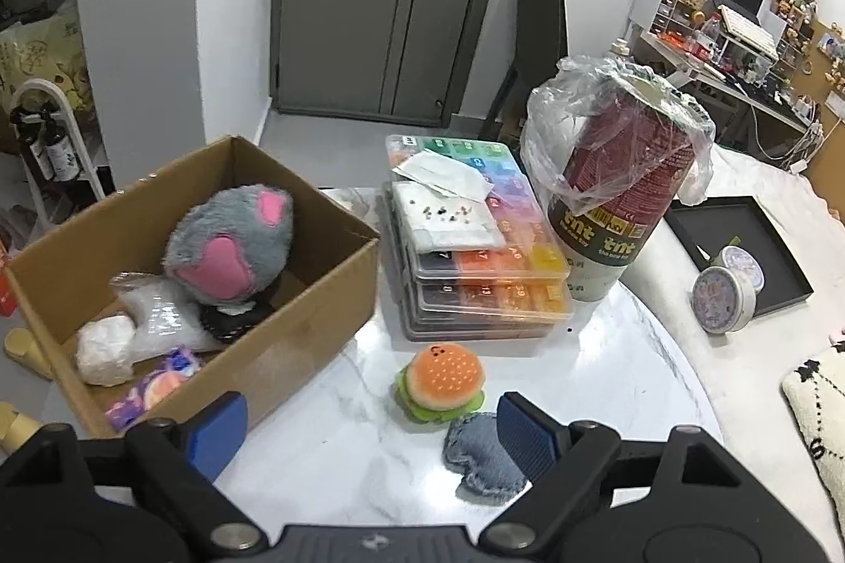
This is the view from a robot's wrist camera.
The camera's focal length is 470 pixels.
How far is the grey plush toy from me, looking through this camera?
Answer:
About 11.4 inches from the camera.
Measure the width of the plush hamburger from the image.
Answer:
2.4 inches, roughly.
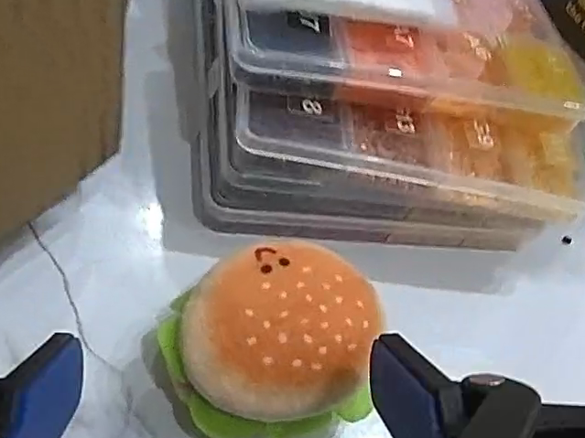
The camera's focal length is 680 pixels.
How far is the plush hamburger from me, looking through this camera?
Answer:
About 6.3 inches from the camera.
